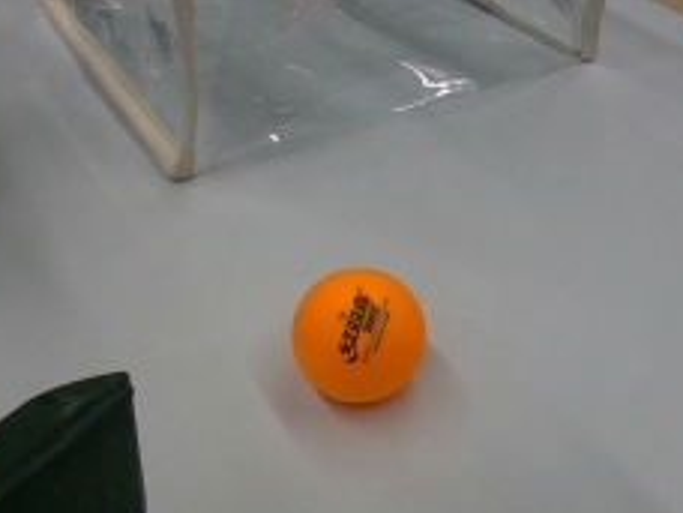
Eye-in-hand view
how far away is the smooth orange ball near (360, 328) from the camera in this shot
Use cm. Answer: ~17.7 cm
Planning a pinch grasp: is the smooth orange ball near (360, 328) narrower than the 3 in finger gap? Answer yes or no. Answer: yes
